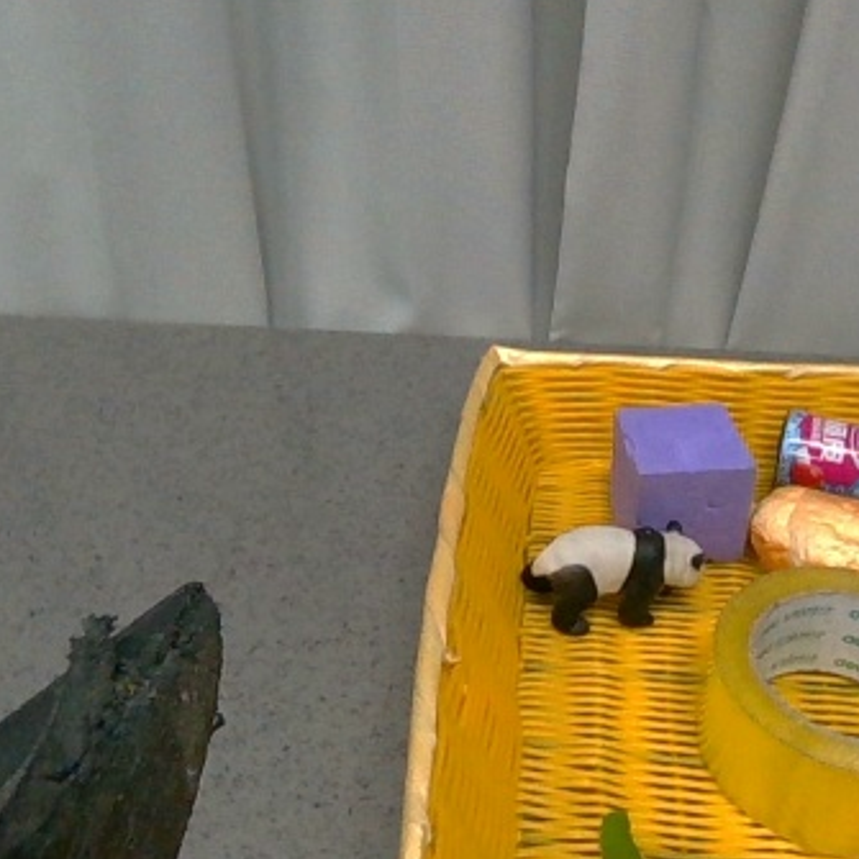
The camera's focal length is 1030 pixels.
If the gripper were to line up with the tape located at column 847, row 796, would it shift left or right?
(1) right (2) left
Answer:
1
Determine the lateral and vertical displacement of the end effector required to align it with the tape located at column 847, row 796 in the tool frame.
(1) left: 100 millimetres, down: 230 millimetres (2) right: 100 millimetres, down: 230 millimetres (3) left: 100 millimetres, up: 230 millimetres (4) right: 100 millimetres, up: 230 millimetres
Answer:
2
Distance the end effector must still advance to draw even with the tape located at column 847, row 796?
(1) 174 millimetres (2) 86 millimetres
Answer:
1
